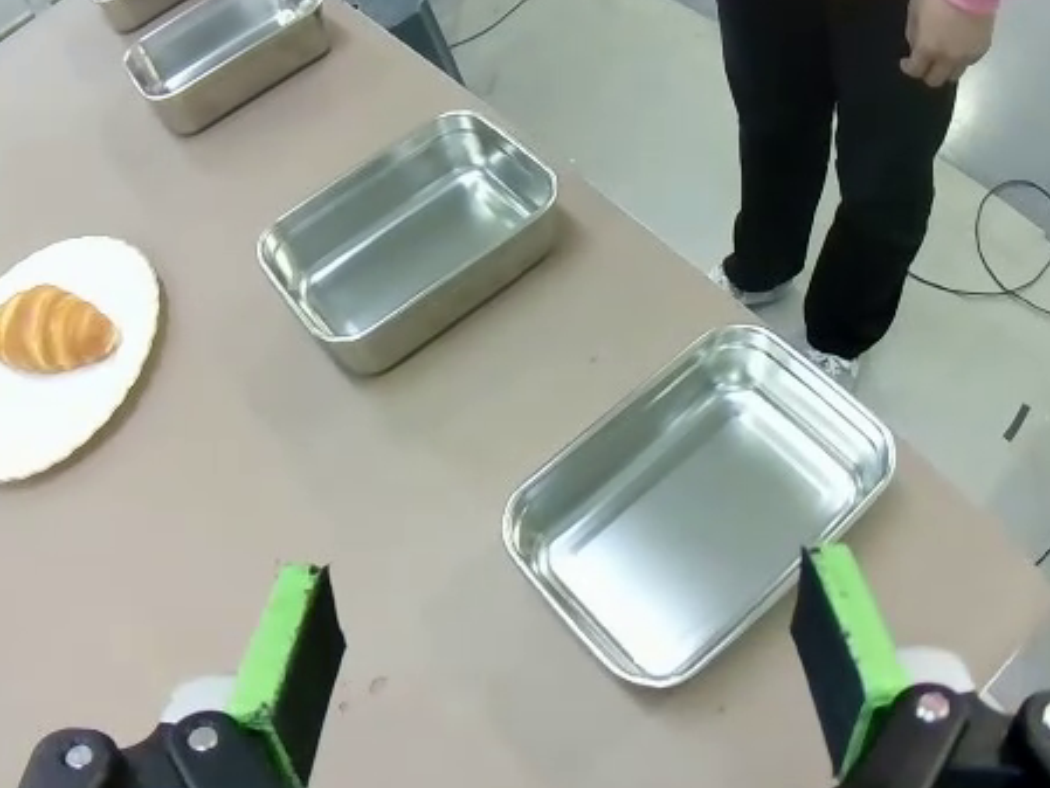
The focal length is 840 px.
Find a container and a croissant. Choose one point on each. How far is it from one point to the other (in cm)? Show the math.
Container: at (436, 223), depth ≈ 59.6 cm
Croissant: at (45, 328), depth ≈ 56.0 cm
Offset in the image plane ≈ 30.4 cm
Depth offset = 59.6 - 56.0 = 3.6 cm
Straight-line distance = √(offset in the image plane² + depth offset²) = √(30.4² + 3.6²) = 30.6 cm
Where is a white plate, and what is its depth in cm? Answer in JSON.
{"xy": [10, 422], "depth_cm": 55.6}
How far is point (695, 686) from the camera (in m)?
0.399
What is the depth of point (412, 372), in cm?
53.2
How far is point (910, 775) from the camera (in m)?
0.079
